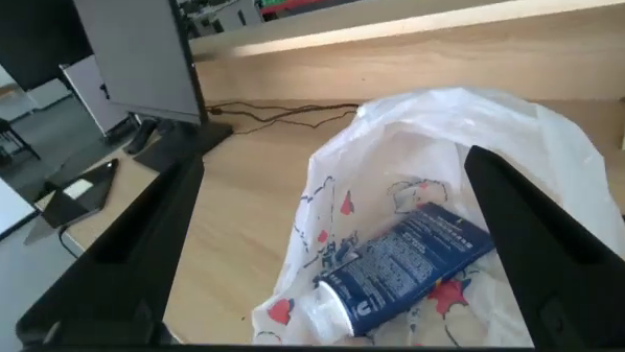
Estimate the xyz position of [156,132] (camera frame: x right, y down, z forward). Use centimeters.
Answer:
(-42.3, -11.9, 91.6)

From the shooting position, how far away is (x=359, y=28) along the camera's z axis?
45.9 cm

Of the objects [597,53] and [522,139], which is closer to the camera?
[522,139]

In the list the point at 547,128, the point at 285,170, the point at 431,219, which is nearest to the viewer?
the point at 547,128

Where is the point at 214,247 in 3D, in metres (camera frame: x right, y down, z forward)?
(-0.129, 0.094, 0.449)

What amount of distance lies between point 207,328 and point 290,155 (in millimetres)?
310

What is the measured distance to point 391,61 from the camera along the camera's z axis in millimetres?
569

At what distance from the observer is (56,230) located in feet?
2.097

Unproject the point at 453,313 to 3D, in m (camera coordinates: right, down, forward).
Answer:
(0.114, 0.112, 0.276)

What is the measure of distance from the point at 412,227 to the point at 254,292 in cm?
18.1

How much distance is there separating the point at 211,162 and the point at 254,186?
0.162m

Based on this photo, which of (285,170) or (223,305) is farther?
(285,170)

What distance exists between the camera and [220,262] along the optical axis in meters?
0.421

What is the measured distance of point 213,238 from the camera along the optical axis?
1.520 feet

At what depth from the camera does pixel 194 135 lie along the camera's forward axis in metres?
0.785

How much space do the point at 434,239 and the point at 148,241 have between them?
0.933 ft

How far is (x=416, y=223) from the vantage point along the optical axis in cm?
33.4

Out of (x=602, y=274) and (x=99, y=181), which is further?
(x=99, y=181)

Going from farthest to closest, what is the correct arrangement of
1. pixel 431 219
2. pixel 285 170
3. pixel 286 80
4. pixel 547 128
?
pixel 286 80 > pixel 285 170 > pixel 431 219 > pixel 547 128

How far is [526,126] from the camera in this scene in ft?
0.785

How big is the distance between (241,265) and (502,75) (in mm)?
444

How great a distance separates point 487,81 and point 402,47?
0.139 metres

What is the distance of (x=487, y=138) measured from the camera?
0.857 feet
